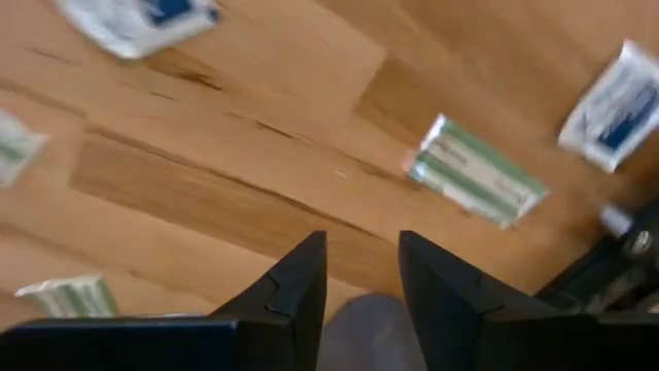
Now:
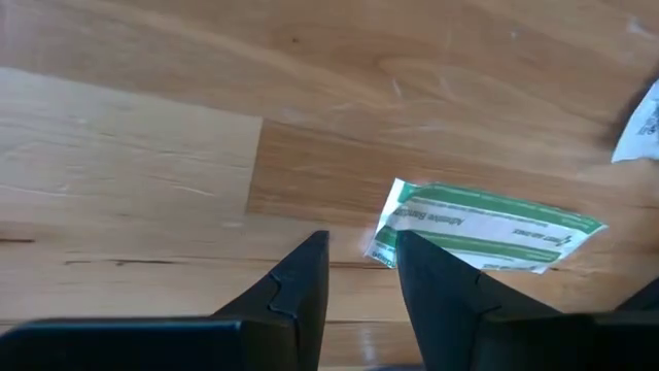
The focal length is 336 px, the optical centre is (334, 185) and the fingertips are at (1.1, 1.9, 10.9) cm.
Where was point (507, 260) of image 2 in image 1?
[487, 206]
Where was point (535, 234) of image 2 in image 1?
[507, 188]
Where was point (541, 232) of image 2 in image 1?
[511, 187]
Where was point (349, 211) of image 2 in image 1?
[406, 131]
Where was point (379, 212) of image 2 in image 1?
[422, 138]
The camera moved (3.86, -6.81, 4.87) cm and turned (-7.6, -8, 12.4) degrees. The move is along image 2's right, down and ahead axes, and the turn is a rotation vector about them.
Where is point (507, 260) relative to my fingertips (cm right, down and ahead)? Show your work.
Same point in image 1: (487, 206)
Lens distortion: small
With the camera's turn undone = (487, 206) rotated by (7.6, 8, -12.4) degrees = (545, 120)
Parallax in y = 120 − 260 = -140 px
Pixels from centre = 120 − 185 = -65 px
Depth = (focal length × move down − pixels from centre × move ahead) / parallax = (336 × (-6.81) − (-65) × 4.87) / (-140) = (-2288.16 − (-316.55)) / (-140) = -1971.61 / (-140) = 14.1 cm
Right of the camera = (x − centre x) × depth / focal length = (507 − 334) × 14.1 / 336 = 7.3 cm
Down from the camera = (y − centre y) × depth / focal length = (260 − 185) × 14.1 / 336 = 3.1 cm
Offset = (right, down, depth) − fingertips = (7.3, 3.1, 14.1) − (1.1, 1.9, 10.9) = (6.2, 1.2, 3.2) cm
Between the fingers? no
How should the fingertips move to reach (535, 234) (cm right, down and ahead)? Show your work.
Same point in image 1: (507, 188)
Lens distortion: small
With the camera's turn undone = (507, 188) rotated by (7.6, 8, -12.4) degrees = (566, 95)
Parallax in y = 95 − 234 = -139 px
Pixels from centre = 95 − 185 = -90 px
Depth = (focal length × move down − pixels from centre × move ahead) / parallax = (336 × (-6.81) − (-90) × 4.87) / (-139) = (-2288.16 − (-438.3)) / (-139) = -1849.86 / (-139) = 13.3 cm
Right of the camera = (x − centre x) × depth / focal length = (535 − 334) × 13.3 / 336 = 8.0 cm
Down from the camera = (y − centre y) × depth / focal length = (234 − 185) × 13.3 / 336 = 1.9 cm
Offset = (right, down, depth) − fingertips = (8.0, 1.9, 13.3) − (1.1, 1.9, 10.9) = (6.9, 0.0, 2.4) cm
Between the fingers? no
